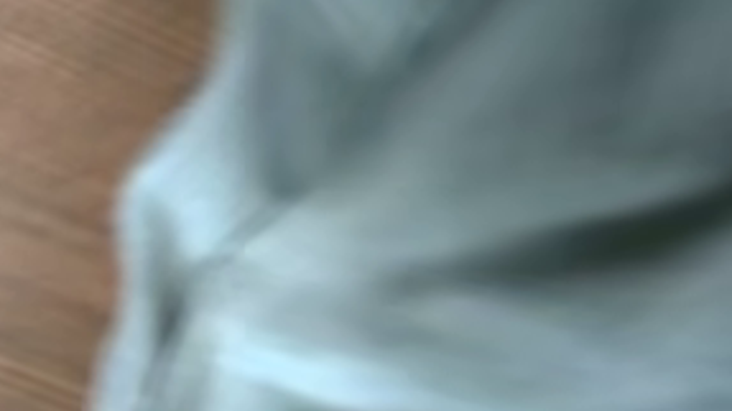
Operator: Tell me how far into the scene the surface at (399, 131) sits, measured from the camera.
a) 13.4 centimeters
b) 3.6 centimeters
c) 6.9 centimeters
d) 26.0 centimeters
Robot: a
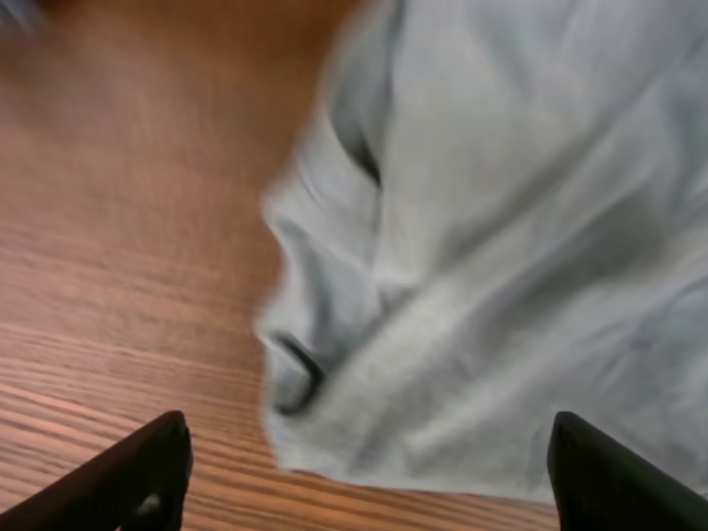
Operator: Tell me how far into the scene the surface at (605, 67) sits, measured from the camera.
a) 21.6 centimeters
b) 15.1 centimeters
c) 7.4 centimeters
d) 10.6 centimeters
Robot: b
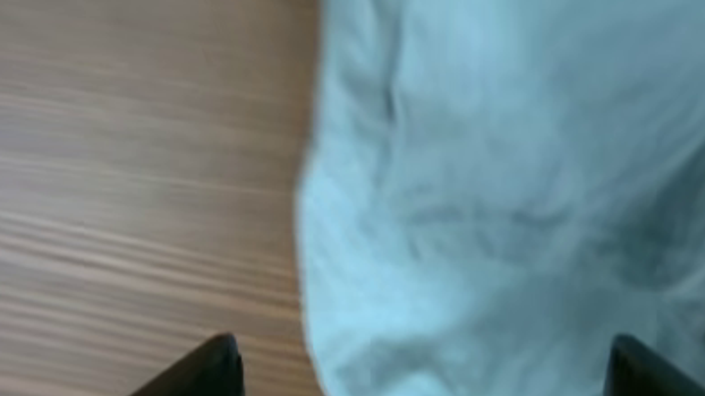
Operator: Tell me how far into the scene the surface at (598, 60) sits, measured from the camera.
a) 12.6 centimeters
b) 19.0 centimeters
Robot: b
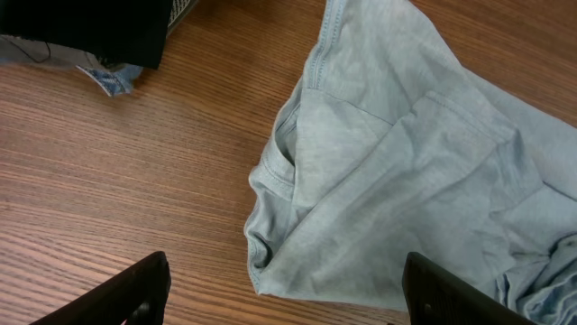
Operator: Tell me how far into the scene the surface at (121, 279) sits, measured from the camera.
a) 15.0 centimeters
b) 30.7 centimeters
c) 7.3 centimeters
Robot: c
